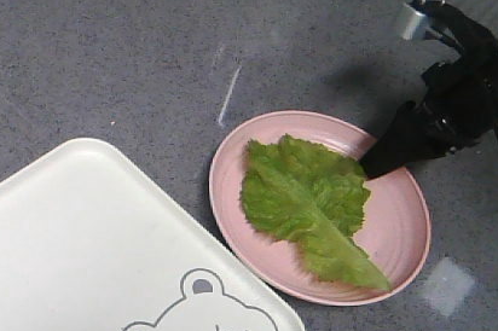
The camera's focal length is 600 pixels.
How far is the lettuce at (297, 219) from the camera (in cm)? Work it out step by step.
Real size ≈ 10.1 cm
Edge pixels: (255, 229), (363, 205)
Apparent size = √((363 - 255)² + (229 - 205)²) = 111 px
Distance = focal length · real size / apparent size = 600 · 10.1 / 111 = 54.6 cm
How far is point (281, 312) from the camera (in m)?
0.465
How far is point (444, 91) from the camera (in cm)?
48.7
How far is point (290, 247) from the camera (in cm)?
50.2
